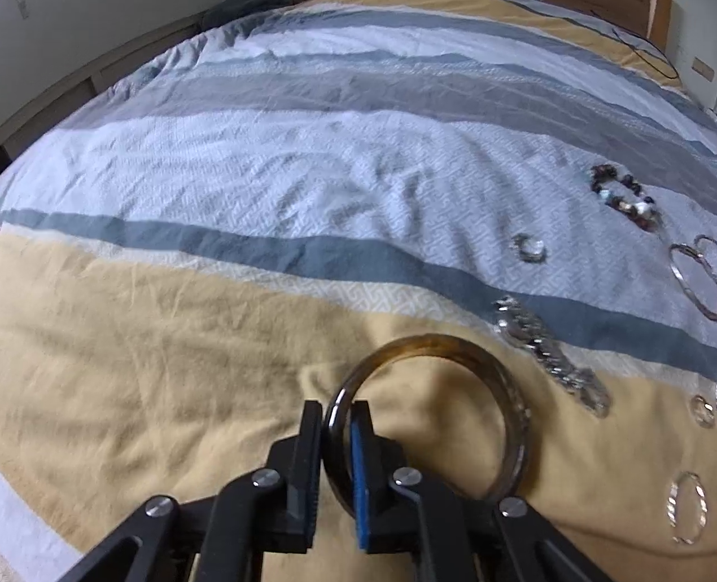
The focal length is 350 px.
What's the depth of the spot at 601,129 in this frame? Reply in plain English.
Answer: I'd say 277 mm.
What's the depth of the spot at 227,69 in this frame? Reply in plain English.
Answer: I'd say 452 mm.
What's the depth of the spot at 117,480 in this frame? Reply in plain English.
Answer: I'd say 106 mm.
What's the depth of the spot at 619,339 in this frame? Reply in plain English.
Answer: I'd say 138 mm.
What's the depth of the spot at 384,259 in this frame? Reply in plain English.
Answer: I'd say 169 mm.
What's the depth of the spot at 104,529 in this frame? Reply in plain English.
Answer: I'd say 91 mm.
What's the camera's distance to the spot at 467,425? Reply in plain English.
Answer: Depth: 119 mm.
